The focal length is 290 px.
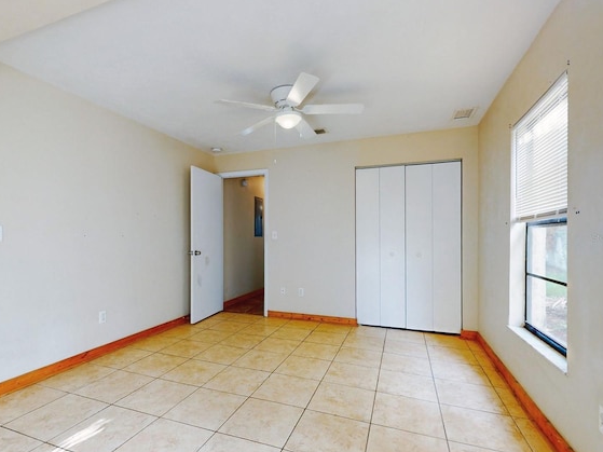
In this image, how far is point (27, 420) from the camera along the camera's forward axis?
66.9 inches

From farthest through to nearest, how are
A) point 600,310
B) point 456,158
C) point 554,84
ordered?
point 456,158 → point 554,84 → point 600,310

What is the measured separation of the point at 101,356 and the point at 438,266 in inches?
147

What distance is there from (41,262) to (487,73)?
151 inches

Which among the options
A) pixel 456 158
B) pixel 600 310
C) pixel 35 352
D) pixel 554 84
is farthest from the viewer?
pixel 456 158

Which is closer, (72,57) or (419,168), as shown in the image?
(72,57)

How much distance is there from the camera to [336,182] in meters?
3.91

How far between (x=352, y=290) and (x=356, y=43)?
2.77m

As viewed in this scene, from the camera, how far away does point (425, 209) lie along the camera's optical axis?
356 cm

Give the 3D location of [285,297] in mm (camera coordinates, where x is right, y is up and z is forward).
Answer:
(-243, -1032, 4098)

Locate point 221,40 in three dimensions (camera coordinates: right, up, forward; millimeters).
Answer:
(-511, 1171, 1851)

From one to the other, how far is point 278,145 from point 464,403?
342cm

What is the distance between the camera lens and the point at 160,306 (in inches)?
134

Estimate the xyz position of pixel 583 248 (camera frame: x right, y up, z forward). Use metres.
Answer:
(1.36, -0.11, 1.46)

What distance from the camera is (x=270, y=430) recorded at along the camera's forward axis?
1.68m

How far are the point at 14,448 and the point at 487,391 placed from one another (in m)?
3.07

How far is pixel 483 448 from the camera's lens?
1.59 metres

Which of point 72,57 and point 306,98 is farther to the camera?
point 306,98

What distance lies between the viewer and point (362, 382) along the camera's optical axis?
230 centimetres

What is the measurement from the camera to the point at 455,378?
2.40 metres

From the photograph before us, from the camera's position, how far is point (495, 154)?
9.09 ft

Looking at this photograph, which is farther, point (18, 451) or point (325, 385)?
point (325, 385)

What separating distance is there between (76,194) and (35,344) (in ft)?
4.21
